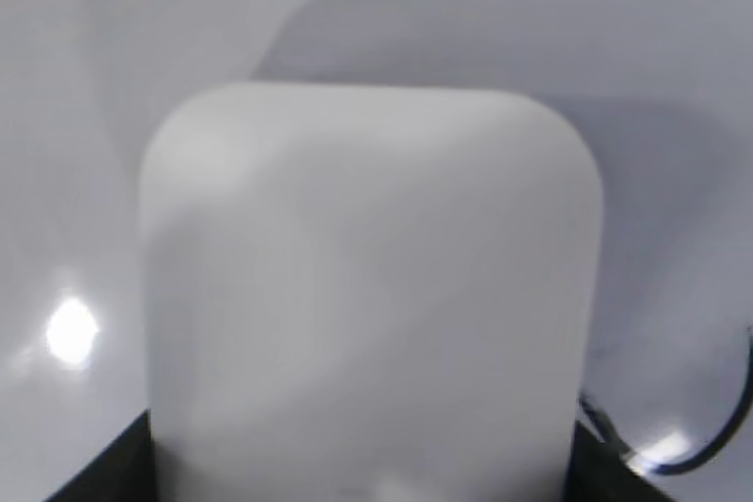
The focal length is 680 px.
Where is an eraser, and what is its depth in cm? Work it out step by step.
Location: (368, 304)
Endpoints: (149, 373), (580, 373)
Size in the image = 580 - 149 = 431 px
Real size ~ 6.0 cm
Depth = focal length * real size / size in the image = 680 * 6.0 / 431 = 9.5 cm
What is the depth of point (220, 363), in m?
0.094
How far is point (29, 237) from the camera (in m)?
0.130
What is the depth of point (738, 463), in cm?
13.3
